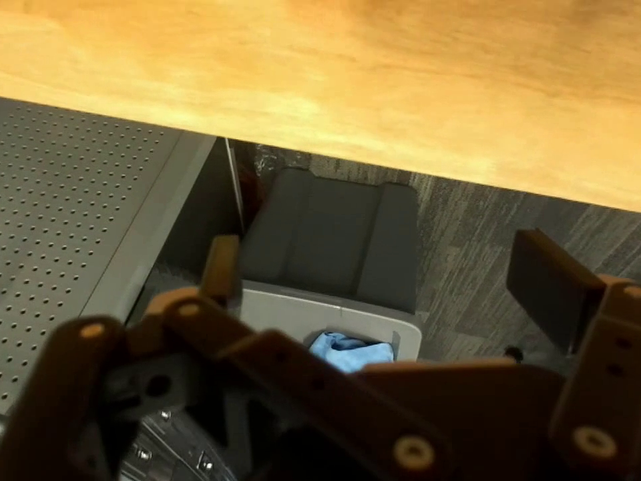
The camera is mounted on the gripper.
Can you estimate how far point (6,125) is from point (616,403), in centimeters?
~111.5 centimeters
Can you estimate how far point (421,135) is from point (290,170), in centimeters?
~81.4 centimeters
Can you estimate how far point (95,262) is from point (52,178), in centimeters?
~21.3 centimeters
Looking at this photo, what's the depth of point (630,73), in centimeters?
~24.2 centimeters
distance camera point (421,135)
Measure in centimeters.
~30.4 centimeters
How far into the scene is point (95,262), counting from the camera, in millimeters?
~778 millimeters
